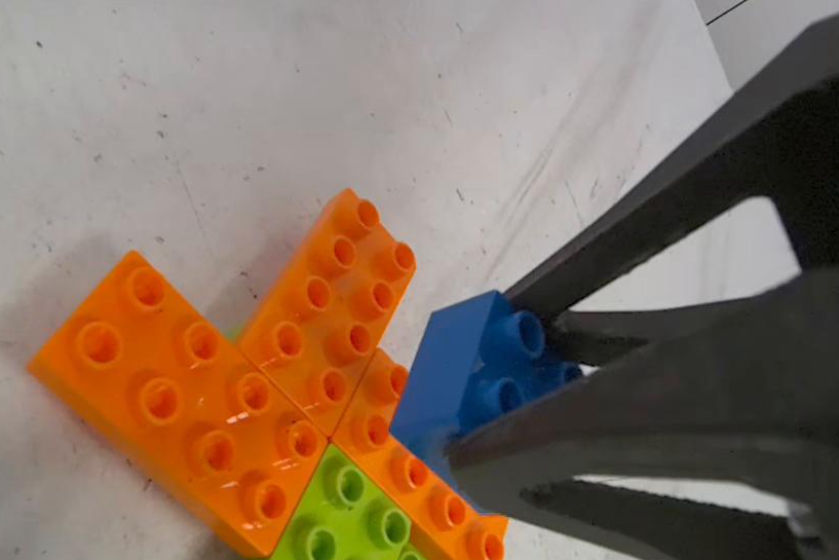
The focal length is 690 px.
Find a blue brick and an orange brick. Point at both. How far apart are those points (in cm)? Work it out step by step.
Blue brick: pixel (483, 368), depth ≈ 13.7 cm
Orange brick: pixel (141, 364), depth ≈ 14.2 cm
Offset across the image ≈ 6.9 cm
Depth offset = 14.2 - 13.7 = 0.5 cm
Straight-line distance = sqrt(offset across the image^2 + depth offset^2) = sqrt(6.9^2 + 0.5^2) = 6.9 cm
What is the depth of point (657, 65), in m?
0.429
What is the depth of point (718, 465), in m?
0.087
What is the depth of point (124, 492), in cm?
15.3
